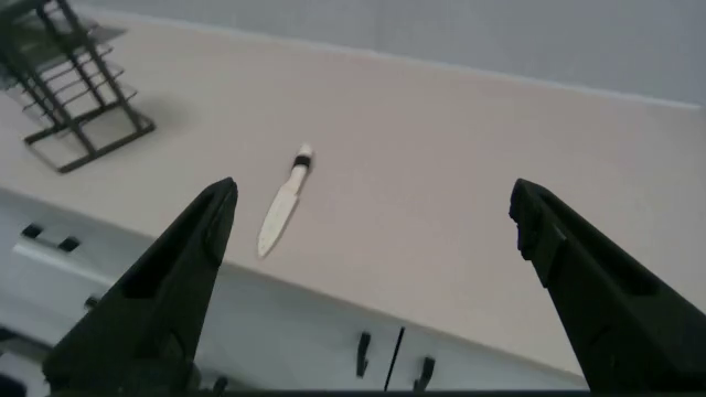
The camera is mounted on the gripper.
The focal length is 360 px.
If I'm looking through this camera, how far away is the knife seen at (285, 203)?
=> Its depth is about 43.6 cm.
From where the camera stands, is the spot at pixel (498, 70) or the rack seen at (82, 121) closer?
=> The rack seen at (82, 121) is closer.
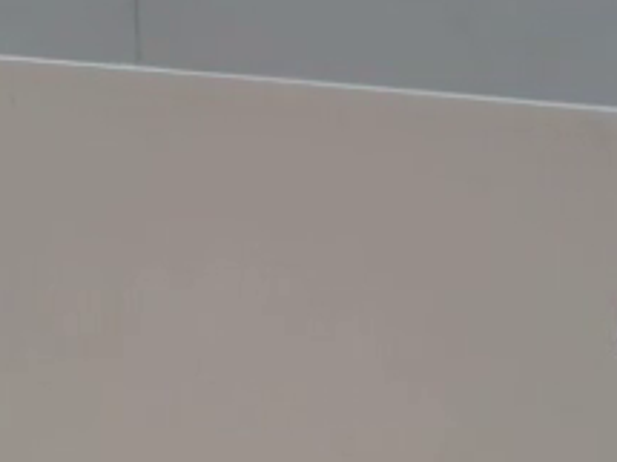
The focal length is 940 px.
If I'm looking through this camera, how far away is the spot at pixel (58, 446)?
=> Its depth is about 39.4 cm.
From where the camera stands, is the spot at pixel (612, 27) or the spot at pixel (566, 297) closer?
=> The spot at pixel (566, 297) is closer.
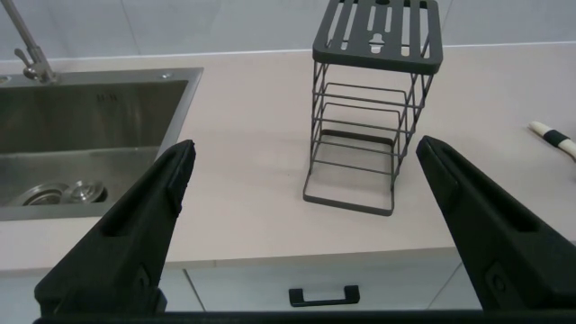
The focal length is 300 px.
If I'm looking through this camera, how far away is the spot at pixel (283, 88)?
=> Its depth is about 59.1 cm.
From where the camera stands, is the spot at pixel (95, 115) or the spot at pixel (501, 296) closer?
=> The spot at pixel (501, 296) is closer.
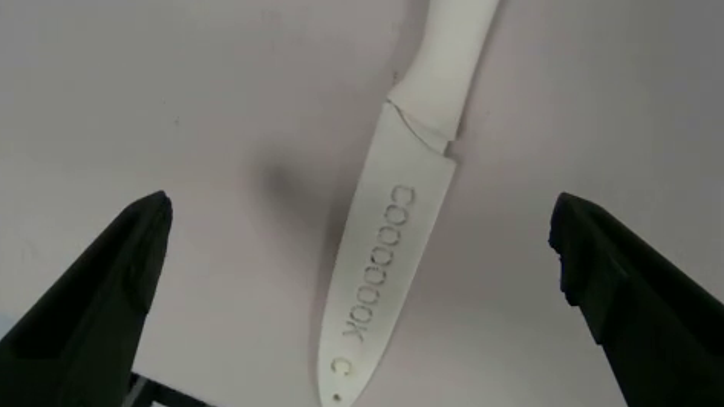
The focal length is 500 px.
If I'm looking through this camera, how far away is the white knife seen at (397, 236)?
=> Its depth is about 15.5 cm.
